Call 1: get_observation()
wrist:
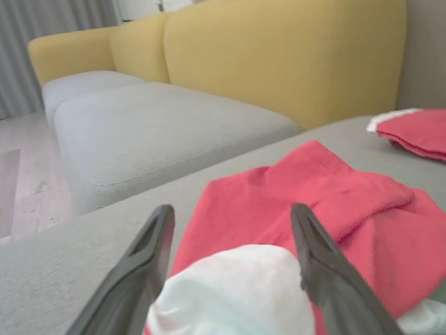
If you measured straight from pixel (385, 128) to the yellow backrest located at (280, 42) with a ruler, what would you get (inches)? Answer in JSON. {"result_in": 19.5}
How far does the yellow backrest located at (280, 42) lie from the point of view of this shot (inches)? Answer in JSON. {"result_in": 32.5}
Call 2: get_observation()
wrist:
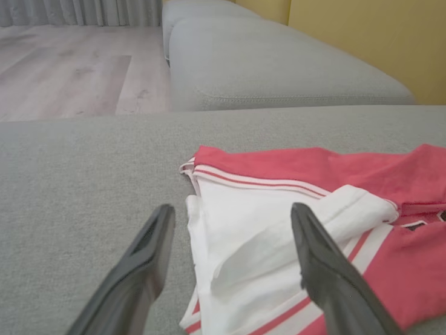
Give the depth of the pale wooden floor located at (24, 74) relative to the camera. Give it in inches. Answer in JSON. {"result_in": 69.8}
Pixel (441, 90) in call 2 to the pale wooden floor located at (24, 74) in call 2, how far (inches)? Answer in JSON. {"result_in": 80.0}
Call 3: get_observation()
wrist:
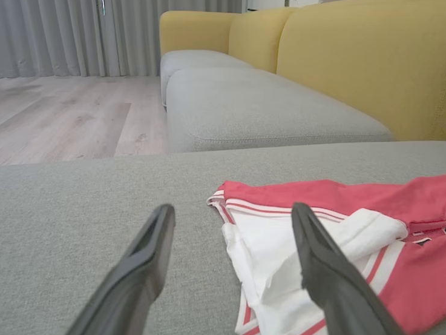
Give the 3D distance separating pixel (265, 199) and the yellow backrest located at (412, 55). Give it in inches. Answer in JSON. {"result_in": 28.4}
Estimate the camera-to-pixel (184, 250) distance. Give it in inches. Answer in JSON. {"result_in": 9.7}
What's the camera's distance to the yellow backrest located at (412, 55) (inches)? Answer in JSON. {"result_in": 29.7}
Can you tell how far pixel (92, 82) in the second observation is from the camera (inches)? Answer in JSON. {"result_in": 66.6}
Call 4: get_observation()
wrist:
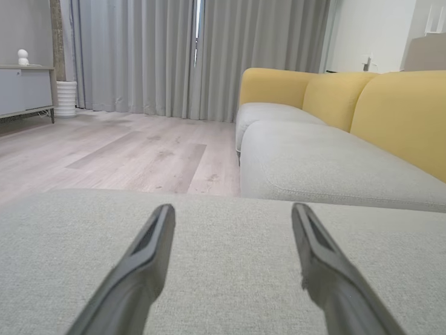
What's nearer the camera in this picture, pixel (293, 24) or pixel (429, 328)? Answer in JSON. {"result": "pixel (429, 328)"}
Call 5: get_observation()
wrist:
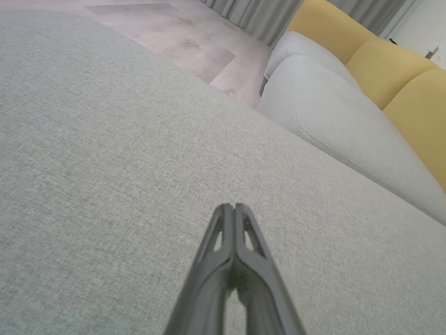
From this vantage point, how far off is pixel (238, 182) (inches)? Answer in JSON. {"result_in": 10.4}
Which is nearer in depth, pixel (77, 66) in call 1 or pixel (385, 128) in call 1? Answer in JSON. {"result": "pixel (385, 128) in call 1"}
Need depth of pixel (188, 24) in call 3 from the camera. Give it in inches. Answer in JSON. {"result_in": 104.0}
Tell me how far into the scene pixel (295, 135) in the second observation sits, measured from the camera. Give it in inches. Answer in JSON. {"result_in": 13.9}
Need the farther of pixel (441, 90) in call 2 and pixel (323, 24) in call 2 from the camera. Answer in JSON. {"result": "pixel (323, 24) in call 2"}
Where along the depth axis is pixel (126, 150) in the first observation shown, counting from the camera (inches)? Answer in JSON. {"result_in": 25.9}
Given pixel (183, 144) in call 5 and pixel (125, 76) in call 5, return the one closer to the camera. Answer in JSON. {"result": "pixel (183, 144) in call 5"}
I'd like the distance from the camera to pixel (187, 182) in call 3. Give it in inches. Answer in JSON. {"result_in": 14.1}
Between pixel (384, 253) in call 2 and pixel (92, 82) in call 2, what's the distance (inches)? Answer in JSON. {"result_in": 70.8}
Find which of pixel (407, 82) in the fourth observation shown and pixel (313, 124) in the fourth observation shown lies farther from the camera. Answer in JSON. {"result": "pixel (313, 124) in the fourth observation shown"}
